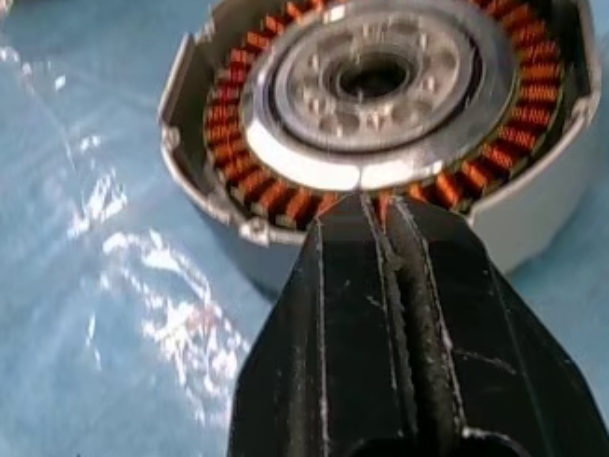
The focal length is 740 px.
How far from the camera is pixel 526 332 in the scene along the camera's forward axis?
0.230 ft

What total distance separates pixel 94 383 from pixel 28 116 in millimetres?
98

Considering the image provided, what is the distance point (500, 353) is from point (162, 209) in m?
0.129

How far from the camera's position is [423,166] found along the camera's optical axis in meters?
0.139

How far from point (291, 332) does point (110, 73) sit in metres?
0.172

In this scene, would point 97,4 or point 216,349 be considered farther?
point 97,4

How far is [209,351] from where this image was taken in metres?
0.159

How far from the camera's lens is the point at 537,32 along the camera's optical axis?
0.152 metres

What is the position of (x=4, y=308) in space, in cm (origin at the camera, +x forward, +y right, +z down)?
(17.7, -7.1, 1.9)

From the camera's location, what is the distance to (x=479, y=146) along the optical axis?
0.459ft

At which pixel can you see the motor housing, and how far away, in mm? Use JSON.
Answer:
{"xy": [382, 96], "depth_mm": 155}

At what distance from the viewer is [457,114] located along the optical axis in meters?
0.145

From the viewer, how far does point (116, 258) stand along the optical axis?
0.178 m

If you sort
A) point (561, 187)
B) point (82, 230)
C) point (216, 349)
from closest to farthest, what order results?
point (561, 187)
point (216, 349)
point (82, 230)

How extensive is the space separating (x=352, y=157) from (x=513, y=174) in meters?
0.031

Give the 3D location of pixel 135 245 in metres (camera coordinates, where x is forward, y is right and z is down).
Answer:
(0.179, -0.041, 0.004)

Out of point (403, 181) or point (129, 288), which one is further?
point (129, 288)

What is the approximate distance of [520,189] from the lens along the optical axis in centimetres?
12.7
